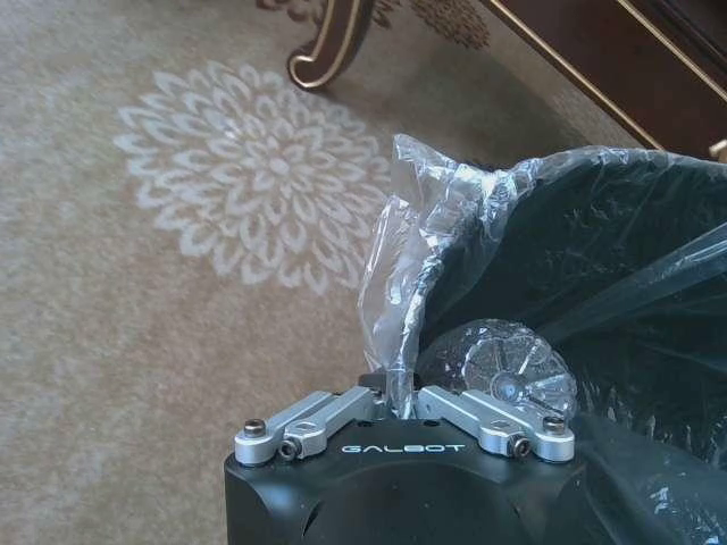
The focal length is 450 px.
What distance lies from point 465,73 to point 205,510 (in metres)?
1.099

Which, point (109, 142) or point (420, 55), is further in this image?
point (420, 55)

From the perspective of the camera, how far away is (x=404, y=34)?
42.44 inches

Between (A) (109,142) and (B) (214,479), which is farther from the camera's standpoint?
(A) (109,142)

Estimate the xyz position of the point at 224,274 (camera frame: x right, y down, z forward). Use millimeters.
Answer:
(-187, -6, 587)

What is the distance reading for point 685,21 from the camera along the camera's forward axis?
20.69 inches

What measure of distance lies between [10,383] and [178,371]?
0.154 meters

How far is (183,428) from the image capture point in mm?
485

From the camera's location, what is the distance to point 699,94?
57.0 centimetres

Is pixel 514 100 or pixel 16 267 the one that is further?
pixel 514 100

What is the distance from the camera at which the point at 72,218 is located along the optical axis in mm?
530

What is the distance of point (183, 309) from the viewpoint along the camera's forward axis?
0.543 m

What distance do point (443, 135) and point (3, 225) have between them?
777 mm

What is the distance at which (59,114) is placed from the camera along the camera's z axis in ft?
1.907

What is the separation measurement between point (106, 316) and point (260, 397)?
19.8 centimetres

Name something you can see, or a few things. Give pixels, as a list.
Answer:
- clear bag liner [392,308]
- clear plastic bottle [500,368]

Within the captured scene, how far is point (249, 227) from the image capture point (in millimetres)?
636

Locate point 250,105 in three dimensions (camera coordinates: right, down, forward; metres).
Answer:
(-0.194, -0.290, 0.744)
